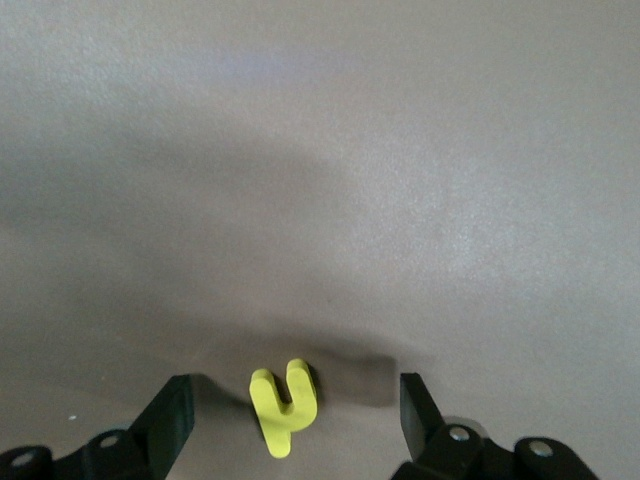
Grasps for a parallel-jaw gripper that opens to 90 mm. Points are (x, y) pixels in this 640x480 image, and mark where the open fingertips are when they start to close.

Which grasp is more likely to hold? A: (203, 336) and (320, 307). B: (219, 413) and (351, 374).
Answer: B

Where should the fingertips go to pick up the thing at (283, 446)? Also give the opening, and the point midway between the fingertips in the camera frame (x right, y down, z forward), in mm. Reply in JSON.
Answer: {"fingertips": [[232, 420], [344, 388]], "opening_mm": 46, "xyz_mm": [-13, 65, 154]}

